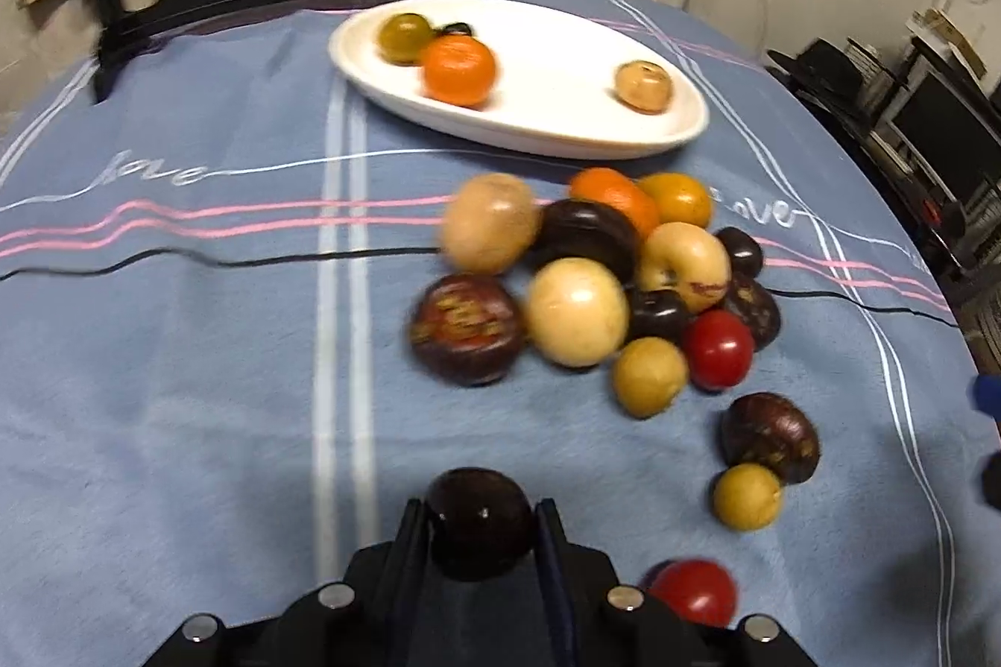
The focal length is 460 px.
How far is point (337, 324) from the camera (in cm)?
16.7
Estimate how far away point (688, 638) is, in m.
0.064
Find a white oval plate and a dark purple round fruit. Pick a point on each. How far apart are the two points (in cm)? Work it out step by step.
White oval plate: at (554, 115), depth ≈ 24.5 cm
Dark purple round fruit: at (478, 520), depth ≈ 11.1 cm
Difference across the image ≈ 20.9 cm
Depth difference = 24.5 - 11.1 = 13.4 cm
Distance = sqrt(difference across the image^2 + depth difference^2) = sqrt(20.9^2 + 13.4^2) = 24.8 cm
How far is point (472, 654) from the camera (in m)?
0.120
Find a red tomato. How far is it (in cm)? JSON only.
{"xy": [695, 590], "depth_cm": 11.7}
